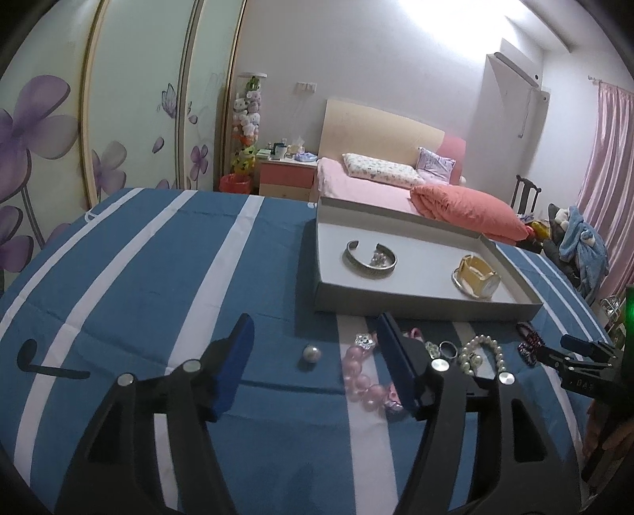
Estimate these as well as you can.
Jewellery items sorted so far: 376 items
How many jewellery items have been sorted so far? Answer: So far, 376 items have been sorted.
Pick the nearer of the yellow watch at column 478, row 275 and the single loose pearl at column 311, row 353. Answer: Comparing how far the yellow watch at column 478, row 275 and the single loose pearl at column 311, row 353 are from the camera, the nearer is the single loose pearl.
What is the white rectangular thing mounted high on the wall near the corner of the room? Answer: An air conditioner
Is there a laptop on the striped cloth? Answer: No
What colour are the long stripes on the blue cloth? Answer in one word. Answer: White
